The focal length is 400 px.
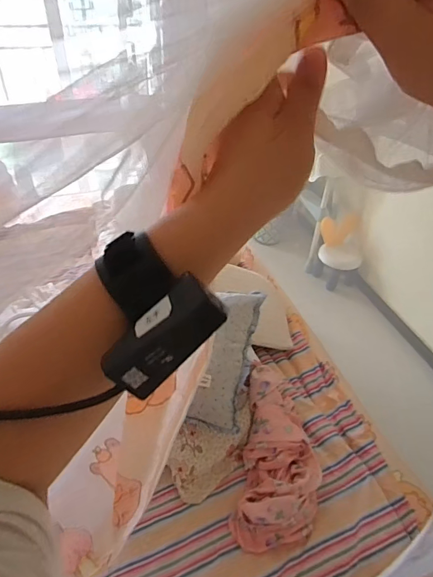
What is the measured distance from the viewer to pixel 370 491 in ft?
3.562

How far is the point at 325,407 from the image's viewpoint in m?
1.299

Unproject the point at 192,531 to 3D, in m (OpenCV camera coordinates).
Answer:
(-0.062, 0.615, 1.015)

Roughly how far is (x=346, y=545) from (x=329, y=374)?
49.5cm

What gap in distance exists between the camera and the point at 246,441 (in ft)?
3.683

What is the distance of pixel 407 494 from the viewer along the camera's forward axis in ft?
3.664

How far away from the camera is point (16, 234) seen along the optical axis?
1.822 metres

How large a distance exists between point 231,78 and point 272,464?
3.435 ft

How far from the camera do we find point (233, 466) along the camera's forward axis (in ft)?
3.630

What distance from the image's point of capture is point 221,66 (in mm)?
206

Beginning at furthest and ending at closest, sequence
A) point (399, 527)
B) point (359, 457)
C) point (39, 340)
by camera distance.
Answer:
point (359, 457) > point (399, 527) > point (39, 340)

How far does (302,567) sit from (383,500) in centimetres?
28.1

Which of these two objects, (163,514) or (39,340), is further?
(163,514)

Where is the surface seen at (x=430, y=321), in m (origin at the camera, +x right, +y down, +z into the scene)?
(1.226, 0.188, 2.305)

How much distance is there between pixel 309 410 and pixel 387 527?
1.139 ft

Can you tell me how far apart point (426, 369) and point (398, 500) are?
1.386 metres

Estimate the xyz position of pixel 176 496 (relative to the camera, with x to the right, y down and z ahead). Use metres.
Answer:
(-0.106, 0.543, 1.045)

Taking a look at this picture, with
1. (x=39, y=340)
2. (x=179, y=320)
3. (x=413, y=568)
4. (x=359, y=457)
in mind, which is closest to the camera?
(x=179, y=320)

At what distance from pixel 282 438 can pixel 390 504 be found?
1.097 feet

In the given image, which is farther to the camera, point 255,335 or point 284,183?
point 255,335

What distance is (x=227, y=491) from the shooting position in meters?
1.075

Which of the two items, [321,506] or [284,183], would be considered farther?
[321,506]

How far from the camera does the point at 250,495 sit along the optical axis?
1024mm
